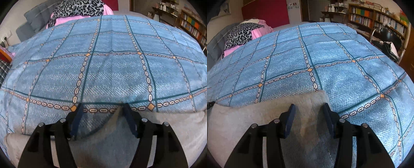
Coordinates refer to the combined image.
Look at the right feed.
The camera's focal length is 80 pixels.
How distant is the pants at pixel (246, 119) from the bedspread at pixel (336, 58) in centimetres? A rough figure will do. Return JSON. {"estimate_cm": 26}
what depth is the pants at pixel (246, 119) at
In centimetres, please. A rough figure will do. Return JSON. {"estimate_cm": 10}
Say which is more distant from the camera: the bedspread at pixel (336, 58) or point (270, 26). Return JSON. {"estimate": "point (270, 26)"}
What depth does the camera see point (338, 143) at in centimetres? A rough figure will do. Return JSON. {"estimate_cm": 8}
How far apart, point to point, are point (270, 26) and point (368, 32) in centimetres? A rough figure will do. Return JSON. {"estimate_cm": 315}
